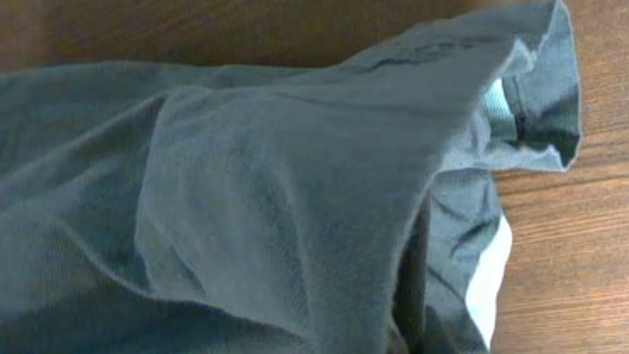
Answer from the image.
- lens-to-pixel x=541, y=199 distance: 0.321 m
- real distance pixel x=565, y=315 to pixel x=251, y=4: 0.293 m
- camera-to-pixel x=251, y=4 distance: 0.386 m
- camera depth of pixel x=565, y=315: 0.330 m
